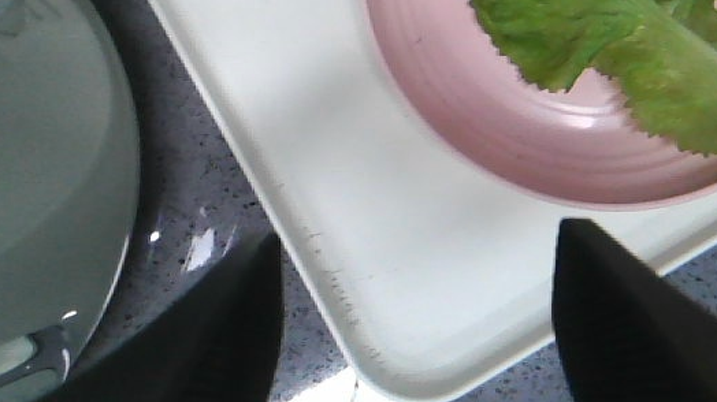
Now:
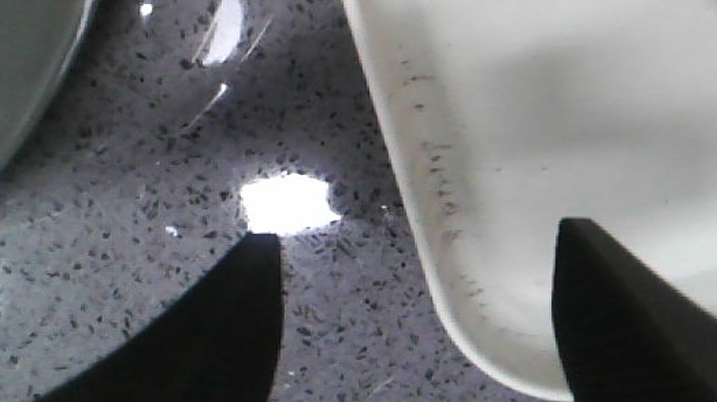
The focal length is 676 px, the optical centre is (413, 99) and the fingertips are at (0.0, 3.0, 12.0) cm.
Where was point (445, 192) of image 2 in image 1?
[344, 297]
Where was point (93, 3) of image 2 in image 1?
[127, 245]
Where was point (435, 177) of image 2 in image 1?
[336, 290]
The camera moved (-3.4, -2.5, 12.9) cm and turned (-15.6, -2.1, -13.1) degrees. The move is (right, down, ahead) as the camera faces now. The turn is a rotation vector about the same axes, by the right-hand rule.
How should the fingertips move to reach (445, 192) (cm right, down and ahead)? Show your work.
Match in image 1: (344, 297)
Lens distortion: small
With the camera's turn undone = (344, 297) rotated by (15.6, 2.1, 13.1) degrees = (350, 92)
Shift in y = 92 - 192 = -100 px
Pixels from centre = 92 - 99 = -7 px
Depth = (focal length * move down - pixels from centre * move ahead) / shift = (676 * (-2.5) - (-7) * 12.9) / (-100) = (-1690 - (-90.3)) / (-100) = -1599.7 / (-100) = 16.0 cm
Right of the camera = (x - centre x) * depth / focal length = (445 - 413) * 16.0 / 676 = 0.8 cm
Down from the camera = (y - centre y) * depth / focal length = (192 - 99) * 16.0 / 676 = 2.2 cm
From the fingertips = (right, down, depth) - fingertips = (0.8, 2.2, 16.0) - (0.0, 3.0, 12.0) = (0.8, -0.8, 4.0) cm
Would closing now pinch that exact spot? no
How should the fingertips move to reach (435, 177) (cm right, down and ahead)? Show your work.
Match in image 1: (336, 290)
Lens distortion: small
With the camera's turn undone = (336, 290) rotated by (15.6, 2.1, 13.1) degrees = (344, 84)
Shift in y = 84 - 177 = -93 px
Pixels from centre = 84 - 99 = -15 px
Depth = (focal length * move down - pixels from centre * move ahead) / shift = (676 * (-2.5) - (-15) * 12.9) / (-93) = (-1690 - (-193.5)) / (-93) = -1496.5 / (-93) = 16.1 cm
Right of the camera = (x - centre x) * depth / focal length = (435 - 413) * 16.1 / 676 = 0.5 cm
Down from the camera = (y - centre y) * depth / focal length = (177 - 99) * 16.1 / 676 = 1.9 cm
From the fingertips = (right, down, depth) - fingertips = (0.5, 1.9, 16.1) - (0.0, 3.0, 12.0) = (0.5, -1.1, 4.1) cm
Would closing now pinch that exact spot? no
